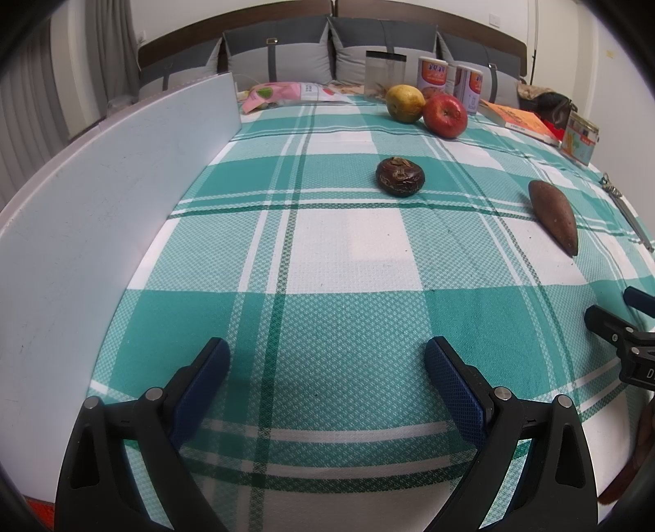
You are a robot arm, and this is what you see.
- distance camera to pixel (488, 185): 21.2 cm.
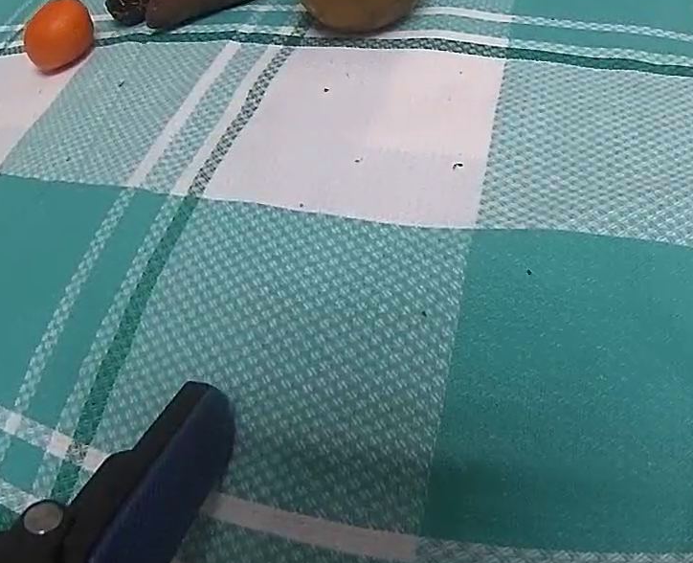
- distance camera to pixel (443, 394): 11.5 cm.
